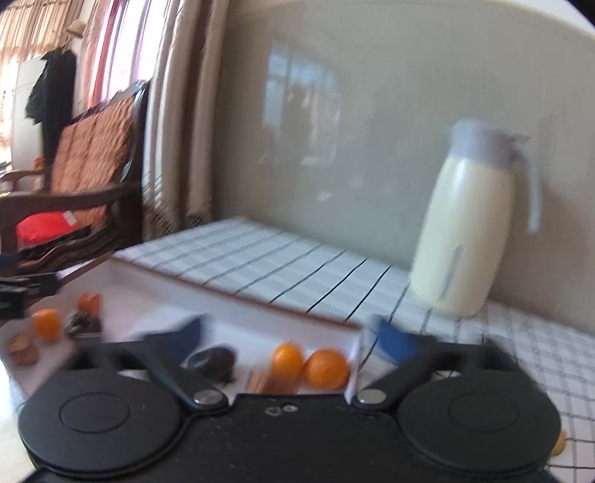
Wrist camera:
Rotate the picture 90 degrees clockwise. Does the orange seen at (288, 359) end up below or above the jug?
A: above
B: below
A: above
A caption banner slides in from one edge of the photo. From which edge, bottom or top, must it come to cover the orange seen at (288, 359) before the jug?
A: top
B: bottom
B: bottom
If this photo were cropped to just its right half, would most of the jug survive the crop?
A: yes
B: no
A: yes
